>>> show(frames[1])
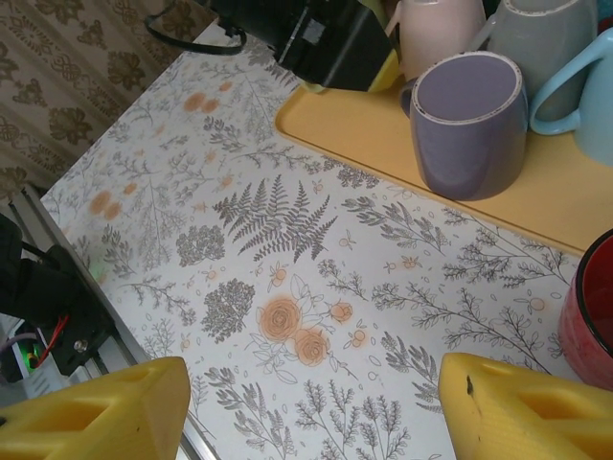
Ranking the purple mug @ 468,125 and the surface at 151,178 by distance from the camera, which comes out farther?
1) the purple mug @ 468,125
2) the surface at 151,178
2
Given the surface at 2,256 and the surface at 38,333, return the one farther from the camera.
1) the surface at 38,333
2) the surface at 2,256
1
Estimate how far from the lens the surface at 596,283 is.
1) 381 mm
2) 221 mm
2
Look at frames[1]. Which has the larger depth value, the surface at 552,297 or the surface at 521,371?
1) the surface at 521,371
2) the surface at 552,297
2
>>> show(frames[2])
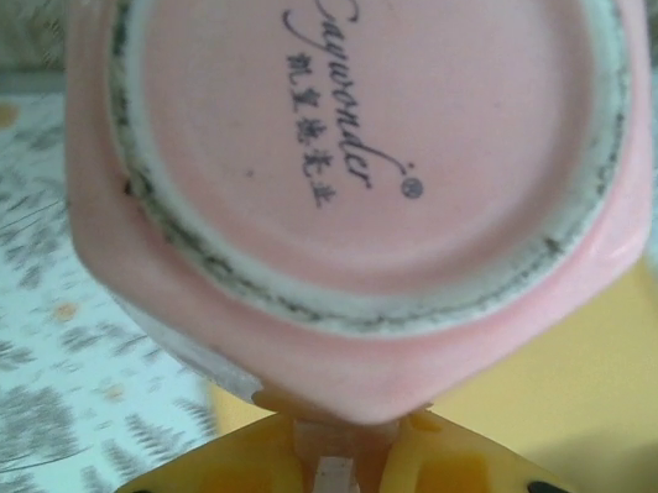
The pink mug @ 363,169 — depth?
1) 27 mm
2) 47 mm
2
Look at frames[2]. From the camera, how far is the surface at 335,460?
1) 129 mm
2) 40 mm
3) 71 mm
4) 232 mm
3
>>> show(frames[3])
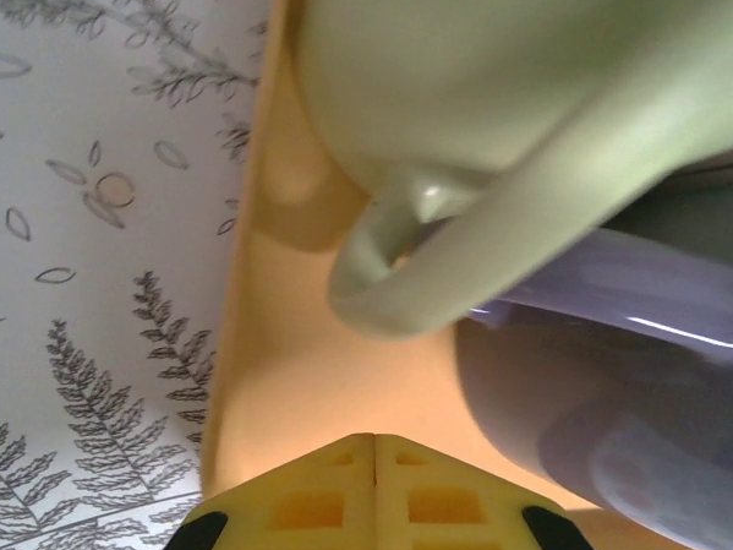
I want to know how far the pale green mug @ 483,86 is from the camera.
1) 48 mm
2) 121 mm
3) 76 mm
3
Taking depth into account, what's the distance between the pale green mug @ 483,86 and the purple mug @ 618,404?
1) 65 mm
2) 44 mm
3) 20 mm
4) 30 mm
1
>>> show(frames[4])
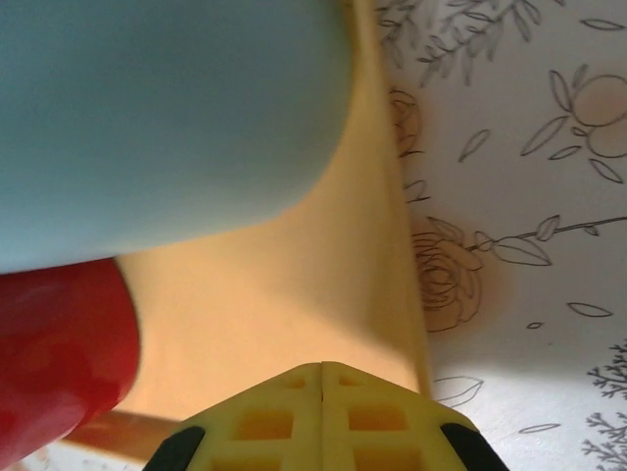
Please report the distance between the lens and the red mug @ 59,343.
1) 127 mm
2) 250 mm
1
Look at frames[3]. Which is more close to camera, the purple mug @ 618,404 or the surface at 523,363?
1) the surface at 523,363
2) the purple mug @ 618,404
2
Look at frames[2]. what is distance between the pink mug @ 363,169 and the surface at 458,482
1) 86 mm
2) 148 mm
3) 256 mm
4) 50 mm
4
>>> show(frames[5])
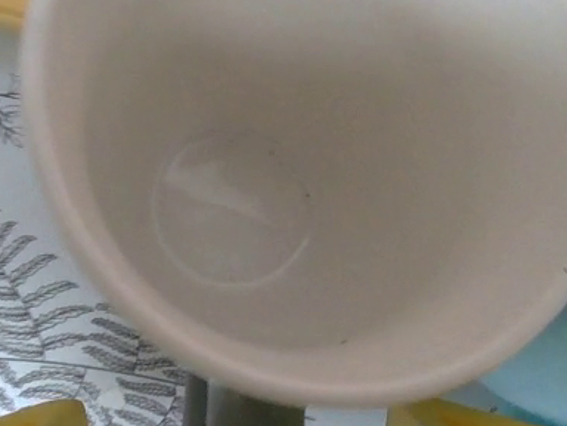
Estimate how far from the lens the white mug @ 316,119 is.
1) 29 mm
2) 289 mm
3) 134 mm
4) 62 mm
3
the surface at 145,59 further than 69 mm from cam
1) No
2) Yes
2
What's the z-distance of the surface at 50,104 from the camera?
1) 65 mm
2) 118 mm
1
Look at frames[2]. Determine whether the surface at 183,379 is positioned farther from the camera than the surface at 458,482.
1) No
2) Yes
2
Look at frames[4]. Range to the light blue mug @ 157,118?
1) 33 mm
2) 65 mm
2
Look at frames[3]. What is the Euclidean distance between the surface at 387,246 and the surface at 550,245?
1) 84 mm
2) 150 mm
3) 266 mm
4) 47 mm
4
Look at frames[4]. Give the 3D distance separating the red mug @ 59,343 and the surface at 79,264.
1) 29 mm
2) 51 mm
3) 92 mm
1
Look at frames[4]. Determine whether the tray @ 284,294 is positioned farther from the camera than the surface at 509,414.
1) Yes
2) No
1
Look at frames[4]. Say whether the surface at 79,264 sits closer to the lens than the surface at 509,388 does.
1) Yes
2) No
2
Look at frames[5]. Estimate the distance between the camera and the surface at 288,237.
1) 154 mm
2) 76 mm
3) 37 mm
1
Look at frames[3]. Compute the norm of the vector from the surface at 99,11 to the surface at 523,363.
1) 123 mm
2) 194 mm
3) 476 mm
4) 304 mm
1
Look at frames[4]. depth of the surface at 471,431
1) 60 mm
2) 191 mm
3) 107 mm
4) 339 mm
1
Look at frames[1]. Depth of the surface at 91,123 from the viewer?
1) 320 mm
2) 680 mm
2
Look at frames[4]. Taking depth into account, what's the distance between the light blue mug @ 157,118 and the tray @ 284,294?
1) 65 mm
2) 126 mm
1
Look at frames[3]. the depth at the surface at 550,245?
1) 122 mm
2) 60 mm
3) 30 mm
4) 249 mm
2
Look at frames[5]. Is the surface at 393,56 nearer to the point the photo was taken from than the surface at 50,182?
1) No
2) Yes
1
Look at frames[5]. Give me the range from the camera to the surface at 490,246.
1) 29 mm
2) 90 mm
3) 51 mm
2
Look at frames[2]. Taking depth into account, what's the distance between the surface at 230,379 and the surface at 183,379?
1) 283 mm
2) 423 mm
1
